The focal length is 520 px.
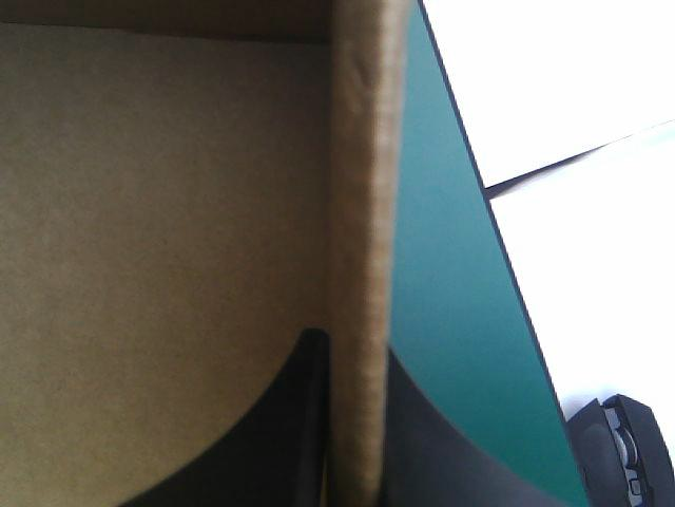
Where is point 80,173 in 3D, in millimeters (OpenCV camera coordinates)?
(-78, -17, 161)

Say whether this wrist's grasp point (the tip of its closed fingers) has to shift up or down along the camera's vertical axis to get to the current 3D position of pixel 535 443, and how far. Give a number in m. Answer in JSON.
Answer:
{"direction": "down", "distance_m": 0.066}

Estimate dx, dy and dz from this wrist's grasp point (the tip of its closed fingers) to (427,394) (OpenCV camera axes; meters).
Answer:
(0.039, 0.042, 0.111)

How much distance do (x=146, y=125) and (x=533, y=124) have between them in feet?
0.756

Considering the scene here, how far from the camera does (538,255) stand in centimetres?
31.4

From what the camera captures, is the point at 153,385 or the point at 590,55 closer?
the point at 153,385

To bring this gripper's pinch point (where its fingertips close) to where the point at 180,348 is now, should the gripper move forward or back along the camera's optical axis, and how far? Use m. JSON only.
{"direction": "forward", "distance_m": 0.048}

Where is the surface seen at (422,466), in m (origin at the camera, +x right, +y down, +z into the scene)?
(0.011, 0.031, 0.068)

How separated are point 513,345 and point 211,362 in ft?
0.456

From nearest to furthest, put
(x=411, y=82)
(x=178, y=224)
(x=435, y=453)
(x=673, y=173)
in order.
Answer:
(x=435, y=453) < (x=178, y=224) < (x=411, y=82) < (x=673, y=173)

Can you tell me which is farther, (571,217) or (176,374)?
(571,217)

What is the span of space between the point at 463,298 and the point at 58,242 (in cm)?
16.3

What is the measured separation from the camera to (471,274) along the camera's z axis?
0.235 metres

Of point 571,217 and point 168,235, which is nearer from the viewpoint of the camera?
point 168,235

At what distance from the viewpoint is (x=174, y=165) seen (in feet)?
0.529

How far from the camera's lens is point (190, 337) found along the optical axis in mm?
170

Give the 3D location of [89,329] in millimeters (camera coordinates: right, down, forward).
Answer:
(-80, 32, 169)

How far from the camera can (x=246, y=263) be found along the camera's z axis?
0.166 metres

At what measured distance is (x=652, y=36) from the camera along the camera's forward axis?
31.3cm

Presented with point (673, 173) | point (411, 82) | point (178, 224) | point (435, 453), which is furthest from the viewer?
point (673, 173)

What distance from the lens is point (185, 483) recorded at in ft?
0.206

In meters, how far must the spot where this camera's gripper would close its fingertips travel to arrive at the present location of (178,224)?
0.074

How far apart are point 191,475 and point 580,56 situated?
32.0 cm

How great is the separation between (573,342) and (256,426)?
0.943 ft

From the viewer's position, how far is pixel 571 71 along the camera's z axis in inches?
12.13

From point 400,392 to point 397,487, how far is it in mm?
27

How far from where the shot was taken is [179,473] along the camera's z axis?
2.60 inches
